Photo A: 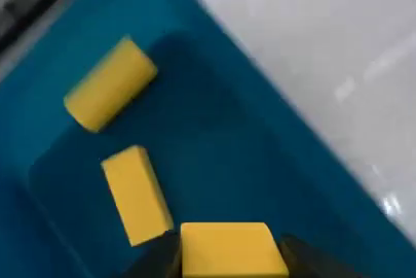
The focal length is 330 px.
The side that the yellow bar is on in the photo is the left.
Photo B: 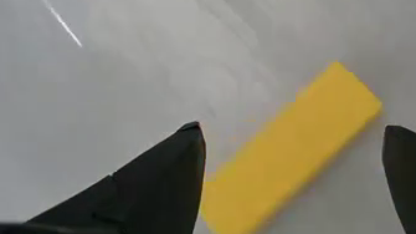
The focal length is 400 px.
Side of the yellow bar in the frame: right.
